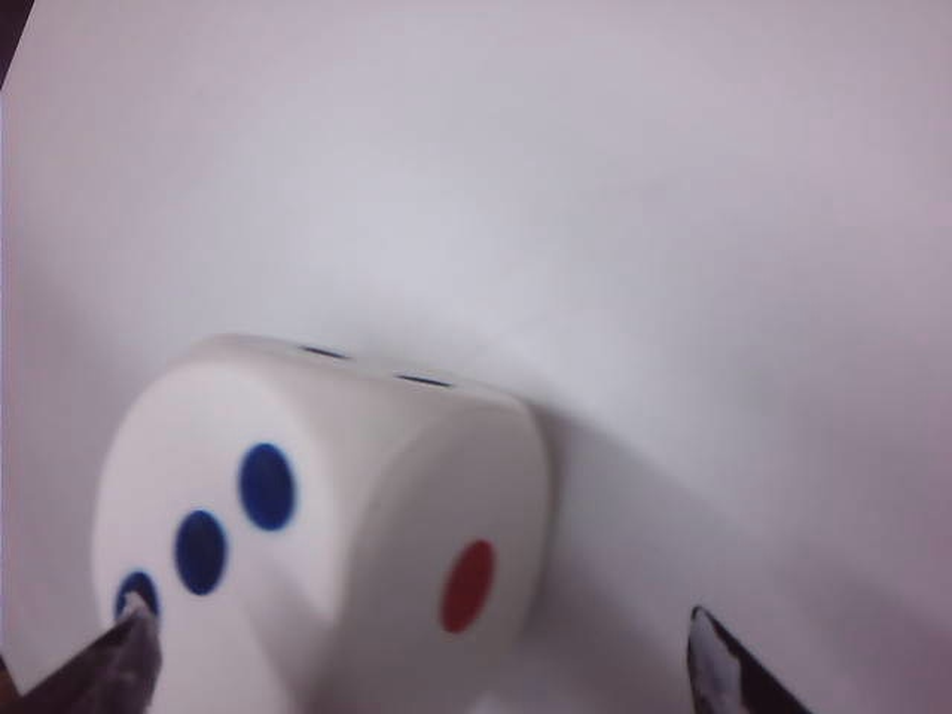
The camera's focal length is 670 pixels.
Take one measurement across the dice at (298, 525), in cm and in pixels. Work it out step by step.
Actual size ≈ 11.4 cm
Edge pixels: (92, 525), (551, 525)
Size in pixels = 551 − 92 = 459 px
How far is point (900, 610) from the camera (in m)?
0.147
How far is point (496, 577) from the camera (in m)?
0.163
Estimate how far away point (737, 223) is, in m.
0.173
